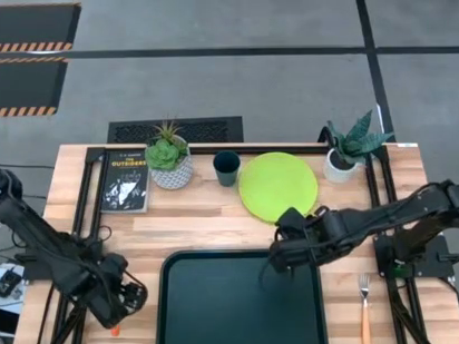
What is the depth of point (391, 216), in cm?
62.4
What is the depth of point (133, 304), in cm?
84.7
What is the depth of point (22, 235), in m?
0.677
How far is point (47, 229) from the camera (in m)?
0.835
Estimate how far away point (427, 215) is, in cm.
62.6
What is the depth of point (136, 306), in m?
0.844
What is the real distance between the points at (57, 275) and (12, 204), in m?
0.160
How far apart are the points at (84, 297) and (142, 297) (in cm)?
15.1
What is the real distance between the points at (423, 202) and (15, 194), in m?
0.768
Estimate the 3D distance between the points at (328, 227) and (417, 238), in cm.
33.3
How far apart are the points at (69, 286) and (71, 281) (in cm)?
1.1
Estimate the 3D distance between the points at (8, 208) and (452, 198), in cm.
83.9
